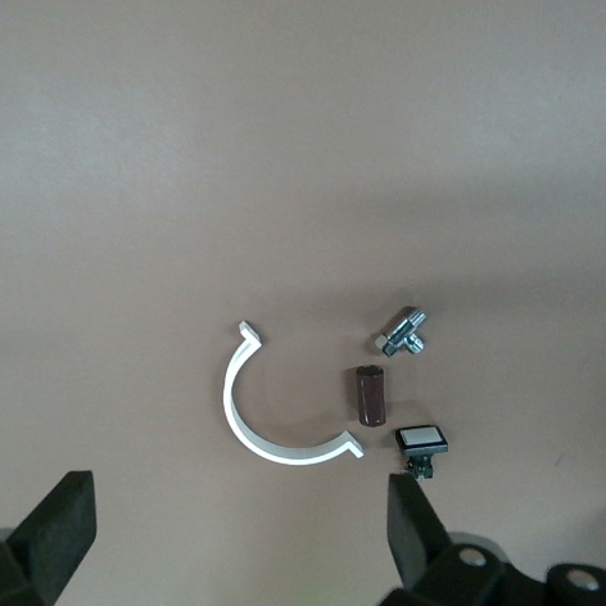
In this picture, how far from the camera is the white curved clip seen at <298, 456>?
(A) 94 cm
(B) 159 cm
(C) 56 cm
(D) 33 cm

C

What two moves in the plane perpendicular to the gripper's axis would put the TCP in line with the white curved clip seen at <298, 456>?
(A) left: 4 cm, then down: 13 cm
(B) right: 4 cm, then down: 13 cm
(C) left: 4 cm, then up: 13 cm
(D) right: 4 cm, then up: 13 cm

B

